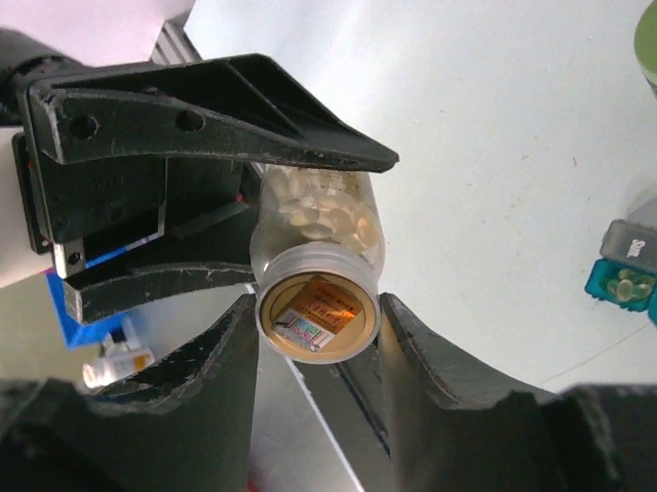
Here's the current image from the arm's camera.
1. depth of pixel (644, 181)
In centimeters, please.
31.2 cm
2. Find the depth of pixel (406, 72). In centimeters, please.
43.1 cm
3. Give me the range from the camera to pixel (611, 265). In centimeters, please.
31.0 cm
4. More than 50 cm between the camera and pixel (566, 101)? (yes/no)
no
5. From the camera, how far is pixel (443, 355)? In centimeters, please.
9.0 cm
